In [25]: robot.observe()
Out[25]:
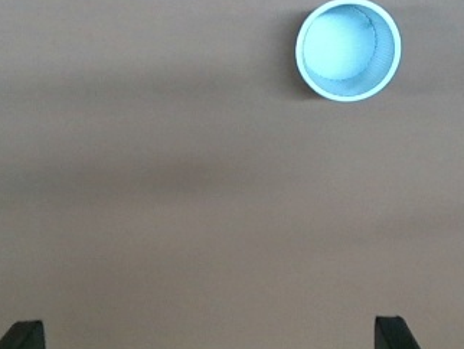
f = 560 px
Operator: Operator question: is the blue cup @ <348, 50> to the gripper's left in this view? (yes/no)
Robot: No
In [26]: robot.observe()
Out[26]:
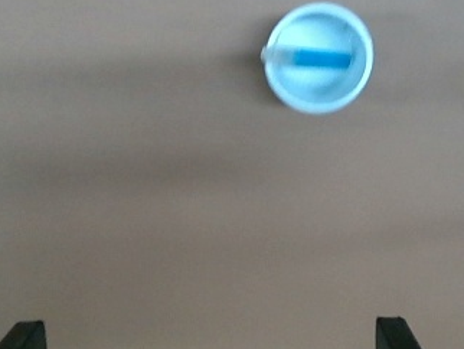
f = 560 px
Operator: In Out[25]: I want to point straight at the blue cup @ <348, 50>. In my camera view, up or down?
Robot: Up
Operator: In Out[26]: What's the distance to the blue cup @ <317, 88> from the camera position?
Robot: 21.7 inches
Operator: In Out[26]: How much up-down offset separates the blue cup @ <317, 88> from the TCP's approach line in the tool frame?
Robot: 2.0 inches up
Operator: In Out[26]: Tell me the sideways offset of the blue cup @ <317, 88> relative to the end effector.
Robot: 3.3 inches to the right
